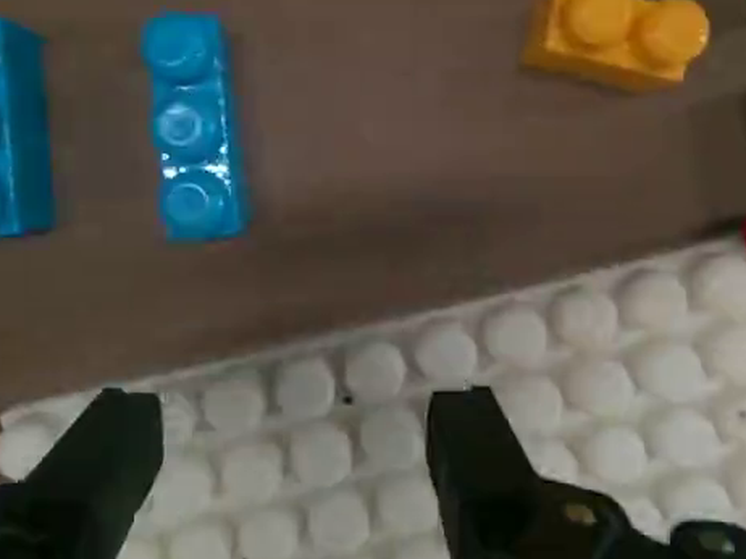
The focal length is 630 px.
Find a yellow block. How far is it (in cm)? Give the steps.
Location: (598, 33)
Opposite edges: (537, 16), (699, 54)
Apparent size = sqrt((699 - 537)**2 + (54 - 16)**2) = 166 px
Real size ~ 6.7 cm
Distance from the camera = focal length * real size / apparent size = 630 * 6.7 / 166 = 25.4 cm
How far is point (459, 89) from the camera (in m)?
0.30
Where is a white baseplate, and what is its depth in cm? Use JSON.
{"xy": [662, 383], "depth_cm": 27.2}
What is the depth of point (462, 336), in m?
0.27
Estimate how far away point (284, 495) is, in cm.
28.1
